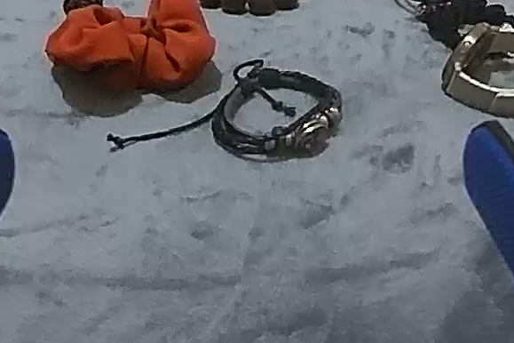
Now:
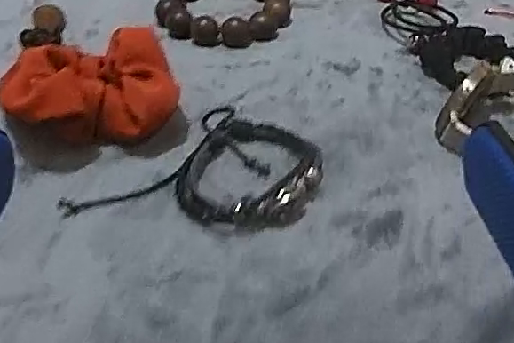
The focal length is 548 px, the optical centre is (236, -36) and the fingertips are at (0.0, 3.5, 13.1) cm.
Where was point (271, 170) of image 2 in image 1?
[296, 110]
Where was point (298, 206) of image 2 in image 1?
[322, 139]
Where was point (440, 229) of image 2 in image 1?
[447, 161]
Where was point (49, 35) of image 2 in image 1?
[91, 1]
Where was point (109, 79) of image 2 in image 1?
[151, 33]
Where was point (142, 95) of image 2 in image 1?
[182, 45]
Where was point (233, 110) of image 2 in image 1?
[261, 62]
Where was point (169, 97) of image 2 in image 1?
[206, 47]
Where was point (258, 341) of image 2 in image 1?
[290, 247]
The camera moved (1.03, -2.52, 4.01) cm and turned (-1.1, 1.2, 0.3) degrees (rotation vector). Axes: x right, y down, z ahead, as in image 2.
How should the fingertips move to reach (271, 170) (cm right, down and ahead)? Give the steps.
Match in image 1: (296, 110)
Lens distortion: too large to triangulate
Depth by eye ~ 24.9 cm
Right of the camera ~ 1.7 cm
Down from the camera ~ 9.9 cm
Offset = (right, down, depth) - fingertips = (1.7, 9.9, 24.9) - (0.0, 3.5, 13.1) = (1.7, 6.4, 11.8) cm
Between the fingers? no
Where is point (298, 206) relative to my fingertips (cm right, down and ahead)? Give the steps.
Match in image 1: (322, 139)
Lens distortion: too large to triangulate
Depth by eye ~ 23.0 cm
Right of the camera ~ 2.8 cm
Down from the camera ~ 11.0 cm
Offset = (right, down, depth) - fingertips = (2.8, 11.0, 23.0) - (0.0, 3.5, 13.1) = (2.8, 7.5, 9.9) cm
Between the fingers? no
